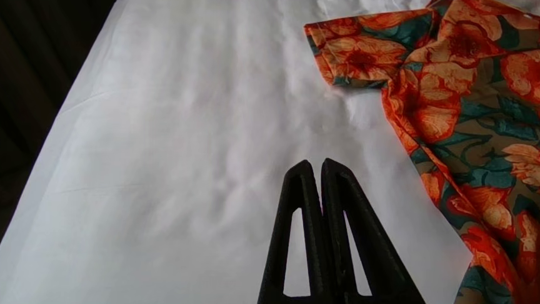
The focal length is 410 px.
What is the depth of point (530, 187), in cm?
32.4
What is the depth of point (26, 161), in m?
1.244
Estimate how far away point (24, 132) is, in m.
1.224
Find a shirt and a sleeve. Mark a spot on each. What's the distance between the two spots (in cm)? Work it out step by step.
Shirt: pixel (532, 101), depth ≈ 42.7 cm
Sleeve: pixel (363, 44), depth ≈ 52.9 cm
Difference across the image ≈ 18.6 cm
Depth difference = 52.9 - 42.7 = 10.2 cm
Distance = √(difference across the image² + depth difference²) = √(18.6² + 10.2²) = 21.2 cm
